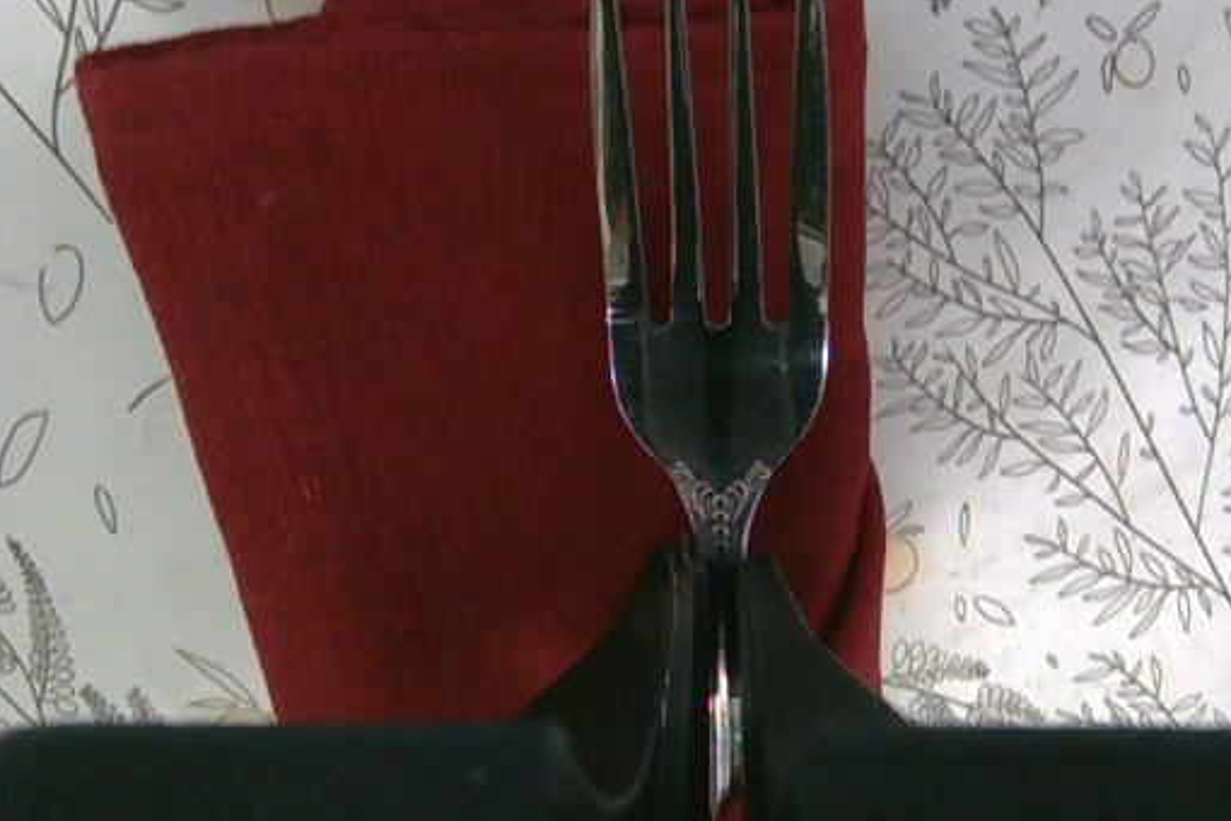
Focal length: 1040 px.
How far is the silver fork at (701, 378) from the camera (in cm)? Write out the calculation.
Actual span ≈ 2.5 cm
Edges: (612, 381), (824, 375)
Apparent span = √((824 − 612)² + (381 − 375)²) = 212 px
Distance from the camera = focal length × actual span ÷ apparent span = 1040 × 2.5 ÷ 212 = 12.3 cm
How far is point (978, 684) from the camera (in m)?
0.183
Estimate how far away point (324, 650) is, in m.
0.132
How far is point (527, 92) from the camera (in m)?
0.119
